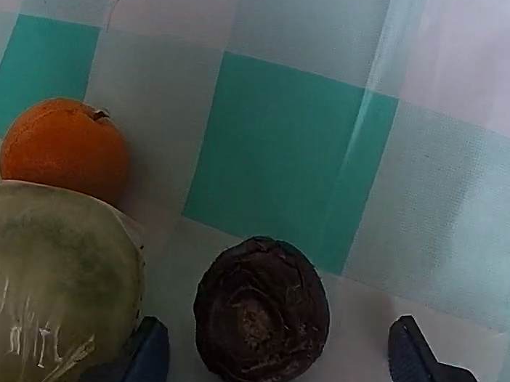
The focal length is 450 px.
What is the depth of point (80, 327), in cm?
9.8
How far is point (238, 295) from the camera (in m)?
0.112
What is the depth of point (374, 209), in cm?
13.1
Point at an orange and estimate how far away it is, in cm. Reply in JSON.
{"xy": [61, 141], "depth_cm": 11.7}
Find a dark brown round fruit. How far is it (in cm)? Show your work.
Pixel: (259, 309)
Opposite edges: (194, 317), (328, 307)
Apparent size = √((328 − 194)² + (317 − 307)²) = 134 px
Physical size ≈ 3.5 cm
Distance from the camera = focal length × physical size / apparent size = 450 × 3.5 / 134 = 11.8 cm
